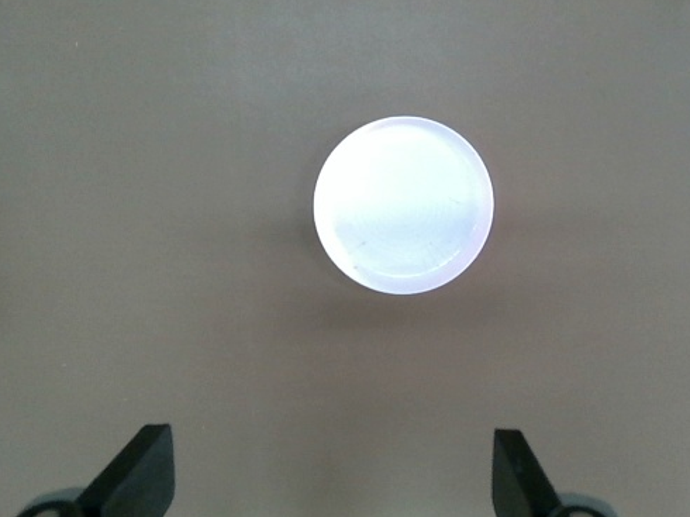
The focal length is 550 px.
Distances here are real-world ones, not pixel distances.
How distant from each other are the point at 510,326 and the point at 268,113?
345mm

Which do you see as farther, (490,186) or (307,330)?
(307,330)

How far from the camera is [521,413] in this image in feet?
2.031

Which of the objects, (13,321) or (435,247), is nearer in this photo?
(435,247)

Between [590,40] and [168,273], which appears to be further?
[168,273]

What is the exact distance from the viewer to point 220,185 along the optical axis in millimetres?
577

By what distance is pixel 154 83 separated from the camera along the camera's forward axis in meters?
0.556

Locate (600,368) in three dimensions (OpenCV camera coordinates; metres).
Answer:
(0.288, 0.124, 0.600)

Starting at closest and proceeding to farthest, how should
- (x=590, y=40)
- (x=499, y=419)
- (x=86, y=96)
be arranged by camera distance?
(x=590, y=40) → (x=86, y=96) → (x=499, y=419)

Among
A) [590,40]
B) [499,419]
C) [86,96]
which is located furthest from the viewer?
[499,419]

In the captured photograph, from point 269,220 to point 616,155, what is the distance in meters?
0.369

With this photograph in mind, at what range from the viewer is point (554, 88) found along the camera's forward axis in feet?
1.753

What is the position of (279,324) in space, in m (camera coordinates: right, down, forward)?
(-0.072, 0.073, 0.611)

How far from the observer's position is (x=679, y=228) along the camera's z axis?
560 mm

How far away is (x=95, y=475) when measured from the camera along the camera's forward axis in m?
0.670

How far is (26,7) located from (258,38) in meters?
0.231

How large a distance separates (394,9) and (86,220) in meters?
0.390

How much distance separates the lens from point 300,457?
648mm

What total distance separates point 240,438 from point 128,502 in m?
0.549

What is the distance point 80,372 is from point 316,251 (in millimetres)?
307

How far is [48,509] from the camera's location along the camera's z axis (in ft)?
0.382

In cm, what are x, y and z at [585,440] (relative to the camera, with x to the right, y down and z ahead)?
(27.9, 21.1, 62.1)

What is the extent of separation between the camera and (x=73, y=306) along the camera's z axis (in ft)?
2.030
